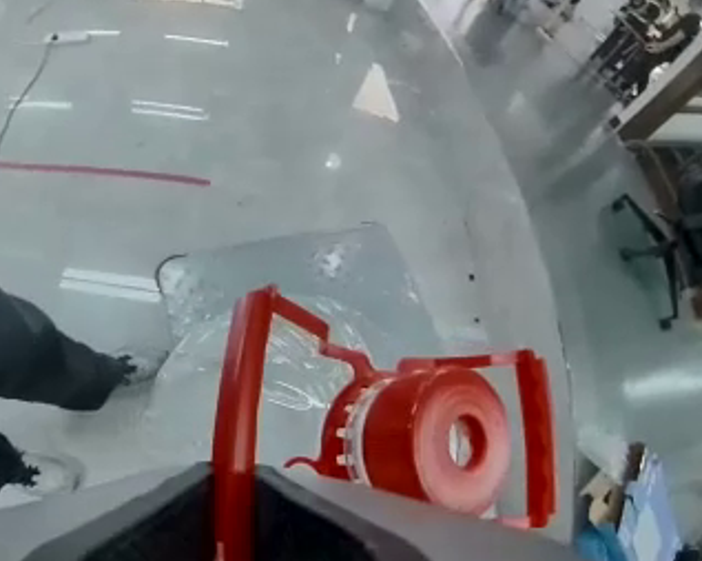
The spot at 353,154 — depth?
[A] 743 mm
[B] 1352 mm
B
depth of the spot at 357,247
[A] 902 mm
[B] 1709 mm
A
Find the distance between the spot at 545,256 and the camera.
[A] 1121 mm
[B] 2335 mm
A
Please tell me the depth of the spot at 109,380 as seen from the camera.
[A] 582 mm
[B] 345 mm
A
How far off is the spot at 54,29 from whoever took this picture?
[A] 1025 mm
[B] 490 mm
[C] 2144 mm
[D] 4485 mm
A
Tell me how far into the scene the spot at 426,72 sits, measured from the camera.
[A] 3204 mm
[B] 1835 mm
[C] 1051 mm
B
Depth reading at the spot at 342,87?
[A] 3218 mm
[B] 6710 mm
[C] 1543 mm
C
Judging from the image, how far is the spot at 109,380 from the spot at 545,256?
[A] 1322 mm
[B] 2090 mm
A
